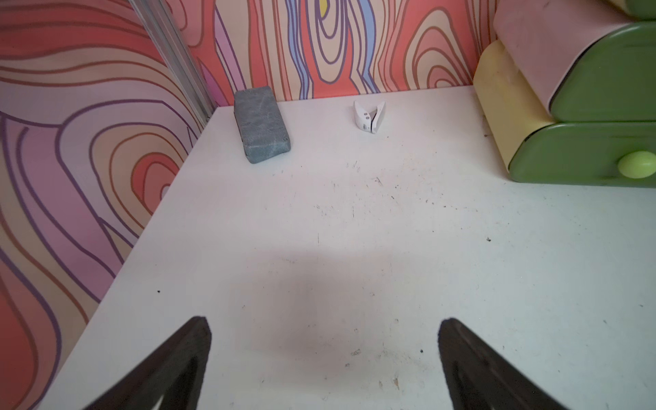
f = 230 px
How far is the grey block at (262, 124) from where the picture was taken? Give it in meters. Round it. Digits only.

0.36

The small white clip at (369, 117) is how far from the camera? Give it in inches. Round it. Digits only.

14

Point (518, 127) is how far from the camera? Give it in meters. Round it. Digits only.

0.24

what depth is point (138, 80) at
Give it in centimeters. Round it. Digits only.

35

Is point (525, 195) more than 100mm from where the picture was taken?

yes

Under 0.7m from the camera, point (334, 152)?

yes

